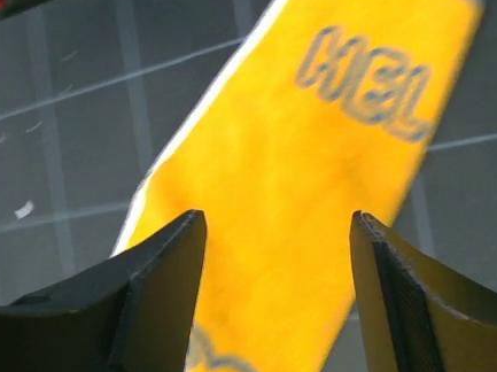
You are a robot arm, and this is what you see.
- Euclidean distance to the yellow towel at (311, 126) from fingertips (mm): 179
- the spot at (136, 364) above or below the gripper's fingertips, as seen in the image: below
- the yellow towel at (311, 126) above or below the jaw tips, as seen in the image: above
